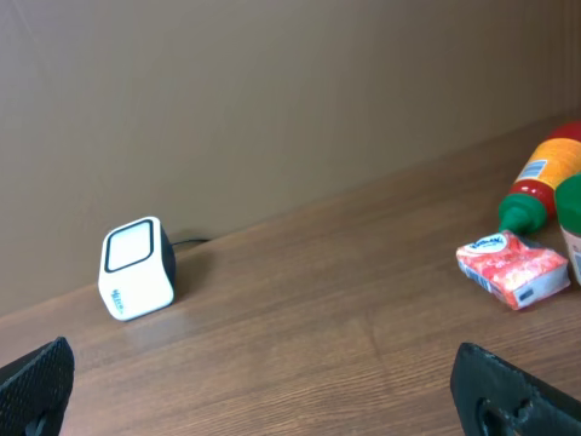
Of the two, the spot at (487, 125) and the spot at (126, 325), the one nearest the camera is the spot at (126, 325).
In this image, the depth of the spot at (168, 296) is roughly 50 cm.
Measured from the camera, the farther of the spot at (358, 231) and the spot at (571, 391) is the spot at (358, 231).
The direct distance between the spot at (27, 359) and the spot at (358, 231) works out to 47 cm.
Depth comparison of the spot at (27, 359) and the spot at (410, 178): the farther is the spot at (410, 178).
